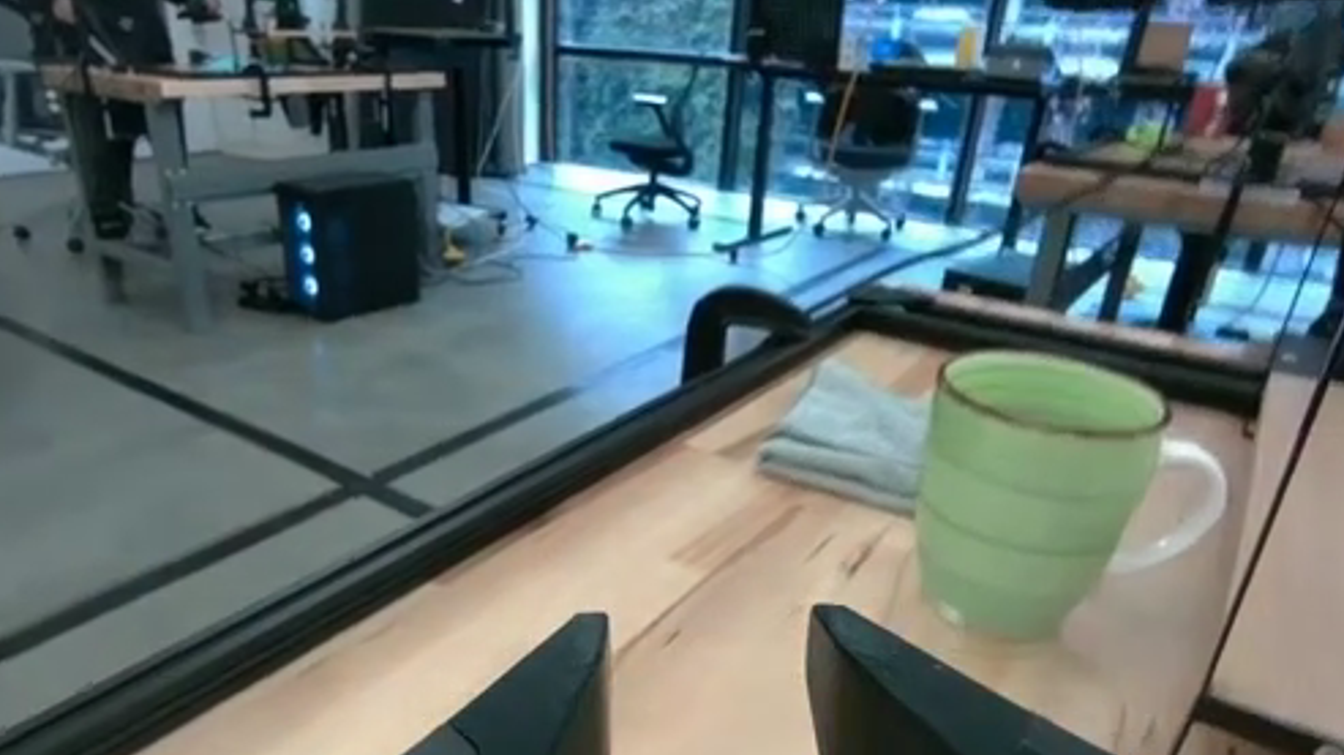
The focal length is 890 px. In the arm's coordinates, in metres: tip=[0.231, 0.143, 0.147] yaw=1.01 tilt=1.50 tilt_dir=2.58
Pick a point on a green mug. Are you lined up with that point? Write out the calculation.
Green mug: at (1040, 500)
Going straight down, the gripper lands: below the picture
Gap right in the picture ≈ 0.148 m
Gap up in the picture ≈ 0.206 m
Picture right, in the arm's axes = (cos(yaw), sin(yaw)) = (cos(1.01), sin(1.01)) = (0.532, 0.847)
Picture up, in the arm's axes = (-sin(yaw), cos(yaw)) = (-0.847, 0.532)
Move = gap right · picture right + gap up · picture up = 0.148 · (0.532, 0.847) + 0.206 · (-0.847, 0.532) = (-0.096, 0.235) m
Goal = tip + move = (0.231, 0.143) + (-0.096, 0.235) = (0.135, 0.378) m
Distance to move = √((-0.096)² + 0.235²) = 0.254 m
Lined up (within 0.02 m)? 0.254 ≥ 0.02, so no
